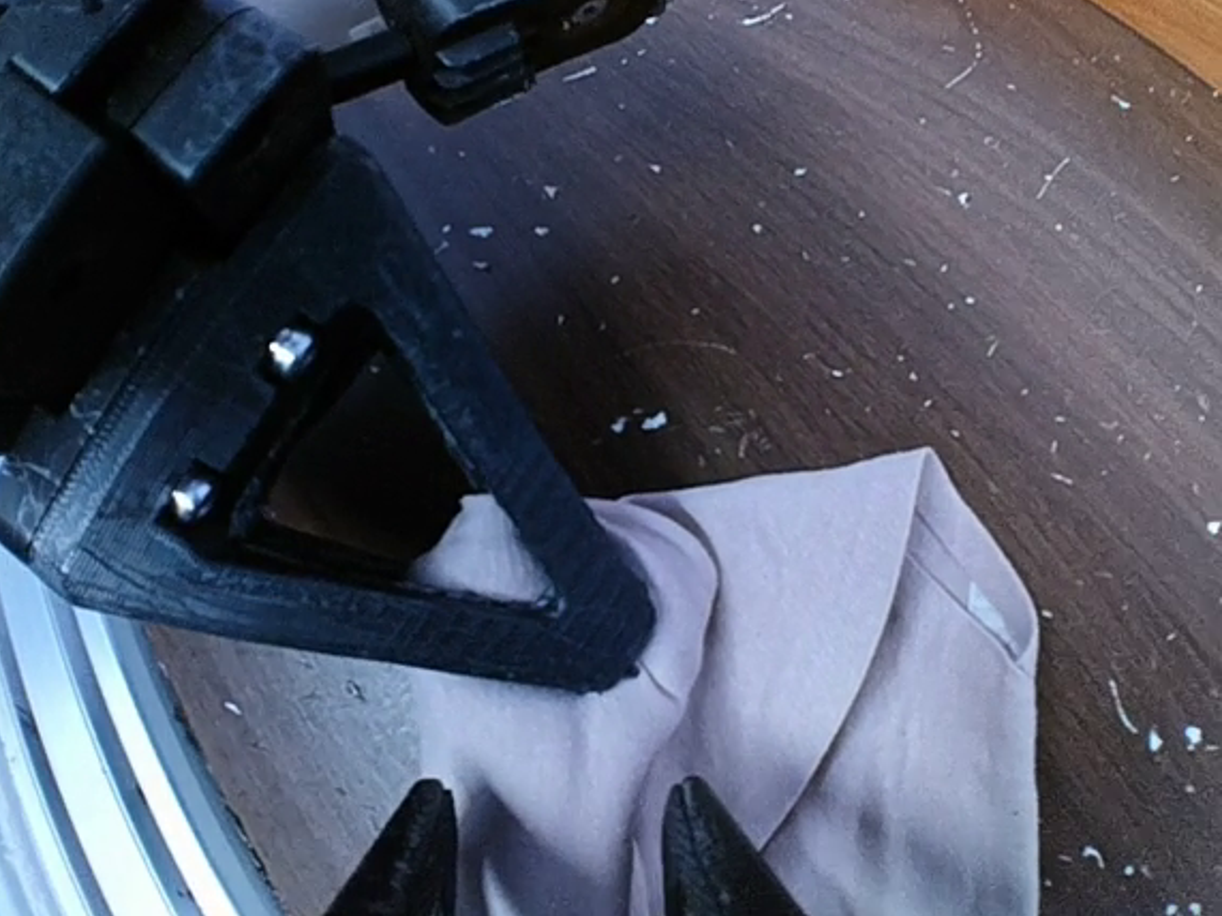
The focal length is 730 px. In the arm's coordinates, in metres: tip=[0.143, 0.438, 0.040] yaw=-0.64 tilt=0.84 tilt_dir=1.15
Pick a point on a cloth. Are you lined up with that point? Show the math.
Cloth: pixel (839, 662)
Going straight down, the gripper lands at: (580, 802)
Offset right in the picture ≈ 0.043 m
Offset up in the picture ≈ 0.021 m
Picture right, in the arm's axes = (cos(yaw), sin(yaw)) = (cos(-0.64), sin(-0.64)) = (0.802, -0.597)
Picture up, in the arm's axes = (-sin(yaw), cos(yaw)) = (0.597, 0.802)
Move = offset right × picture right + offset up × picture up = 0.043 × (0.802, -0.597) + 0.021 × (0.597, 0.802) = (0.047, -0.009) m
Goal = tip + move = (0.143, 0.438) + (0.047, -0.009) = (0.190, 0.429) m
Length of the move = √(0.047² + (-0.009)²) = 0.048 m
Lined up (within 0.02 m)? 0.048 ≥ 0.02, so no
